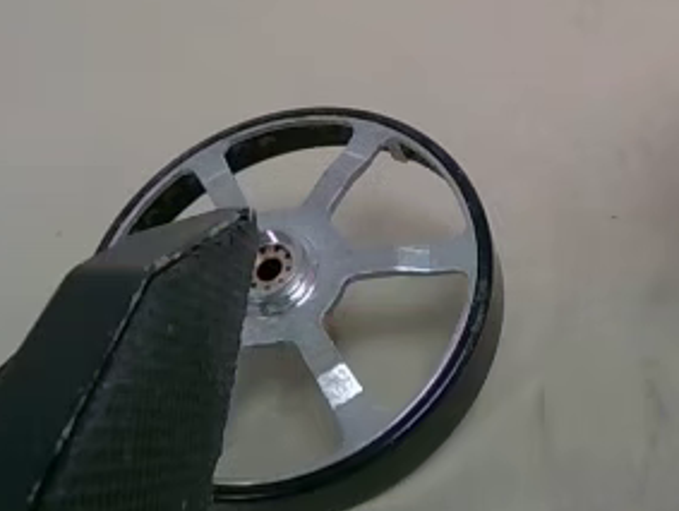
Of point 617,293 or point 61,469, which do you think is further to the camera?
point 617,293

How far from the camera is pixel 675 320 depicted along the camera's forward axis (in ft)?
0.629

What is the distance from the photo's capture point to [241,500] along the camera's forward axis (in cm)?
17.6

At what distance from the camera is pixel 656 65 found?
26.0cm

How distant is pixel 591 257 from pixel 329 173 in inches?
2.41

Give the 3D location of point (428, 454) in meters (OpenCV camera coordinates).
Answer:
(0.017, 0.038, 0.183)

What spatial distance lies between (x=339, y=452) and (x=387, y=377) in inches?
0.99

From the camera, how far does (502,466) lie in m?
0.178

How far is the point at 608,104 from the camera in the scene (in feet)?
0.822

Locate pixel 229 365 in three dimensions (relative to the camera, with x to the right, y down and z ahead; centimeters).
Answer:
(-1.1, 1.1, 9.9)

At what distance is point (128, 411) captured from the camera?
73 millimetres

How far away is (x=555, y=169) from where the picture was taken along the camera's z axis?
23.5cm

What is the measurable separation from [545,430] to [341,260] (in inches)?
2.08

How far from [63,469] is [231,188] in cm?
14.8

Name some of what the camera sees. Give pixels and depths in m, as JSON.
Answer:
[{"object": "spoked rotor", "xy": [313, 305], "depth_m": 0.194}]

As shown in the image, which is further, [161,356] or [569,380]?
[569,380]

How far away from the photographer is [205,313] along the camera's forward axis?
3.59 inches

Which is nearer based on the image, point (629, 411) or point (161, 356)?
point (161, 356)
